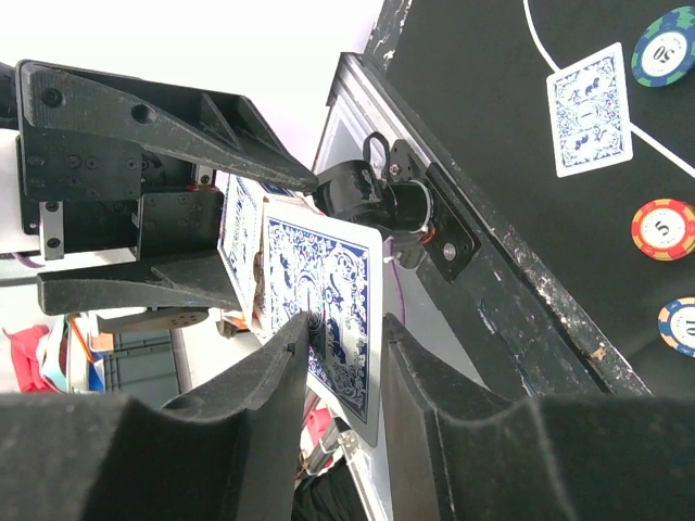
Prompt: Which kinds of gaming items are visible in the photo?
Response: Playing cards and poker chips

Prompt: how far apart point (301, 53) and point (503, 382)
Report lengths in meters.
Response: 0.54 meters

Prompt: Measure the straight-line distance from the patterned-back card at (338, 294) to point (345, 402). Report lengths in meters.
Response: 0.03 meters

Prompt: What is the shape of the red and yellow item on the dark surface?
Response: Round

Prompt: I need to know: is the patterned-back card at (338, 294) over 0.09 meters from the camera? Answer yes or no.
Response: yes

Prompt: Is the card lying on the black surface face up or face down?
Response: The card is lying face down, with its patterned back showing.

